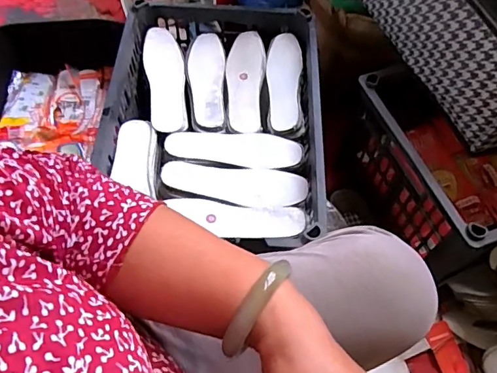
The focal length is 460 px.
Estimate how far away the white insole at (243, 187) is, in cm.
72.2
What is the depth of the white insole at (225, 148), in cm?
75.8
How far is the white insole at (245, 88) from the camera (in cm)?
83.5
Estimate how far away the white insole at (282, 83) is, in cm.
82.3
